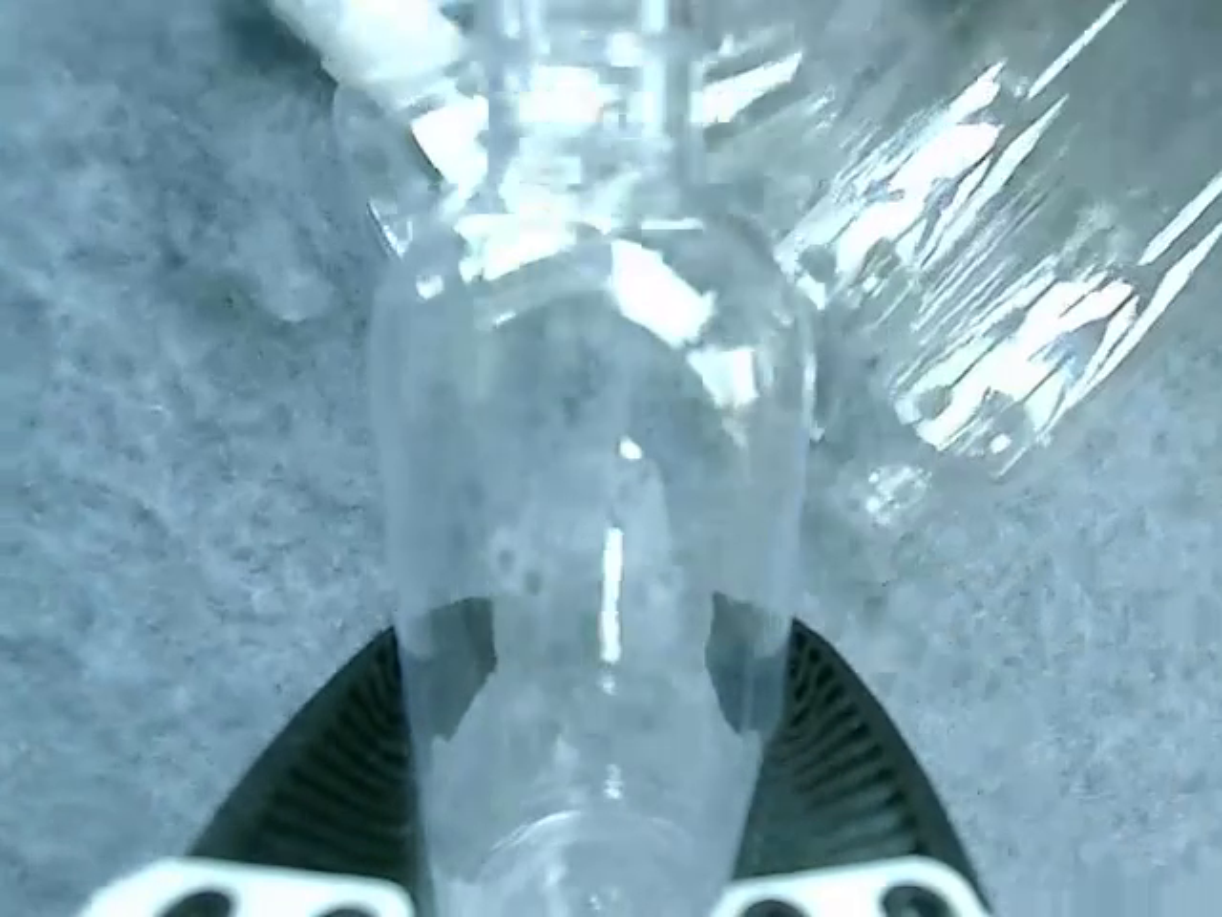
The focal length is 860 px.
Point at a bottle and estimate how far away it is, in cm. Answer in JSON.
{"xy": [592, 367], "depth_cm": 16.1}
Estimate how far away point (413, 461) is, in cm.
15.9
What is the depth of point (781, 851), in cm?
8.4
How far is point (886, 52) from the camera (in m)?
0.198
